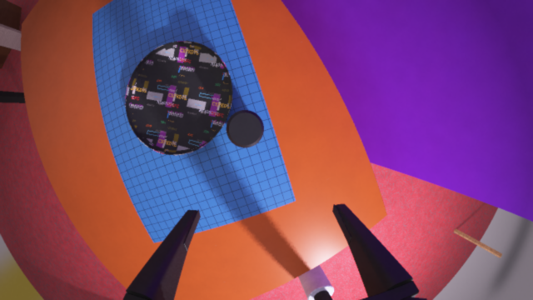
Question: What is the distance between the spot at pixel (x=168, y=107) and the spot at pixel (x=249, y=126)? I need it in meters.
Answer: 0.213

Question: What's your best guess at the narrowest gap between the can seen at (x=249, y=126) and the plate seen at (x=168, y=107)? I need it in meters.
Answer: 0.010

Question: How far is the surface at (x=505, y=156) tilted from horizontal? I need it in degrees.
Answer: 90

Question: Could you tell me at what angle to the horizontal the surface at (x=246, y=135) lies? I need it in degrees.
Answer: 0

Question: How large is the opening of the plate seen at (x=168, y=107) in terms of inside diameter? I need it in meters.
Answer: 0.231

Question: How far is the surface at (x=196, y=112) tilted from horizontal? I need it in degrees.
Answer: 0

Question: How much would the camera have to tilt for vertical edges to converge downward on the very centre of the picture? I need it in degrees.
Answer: 11

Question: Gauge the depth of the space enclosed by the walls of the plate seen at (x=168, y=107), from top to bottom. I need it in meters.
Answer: 0.026

